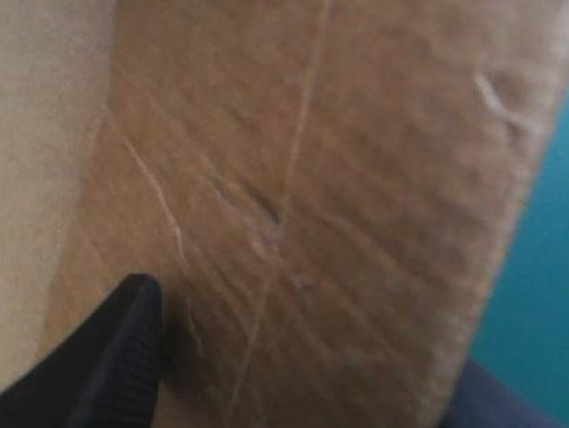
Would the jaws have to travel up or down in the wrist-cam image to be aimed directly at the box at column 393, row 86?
up
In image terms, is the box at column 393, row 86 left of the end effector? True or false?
false
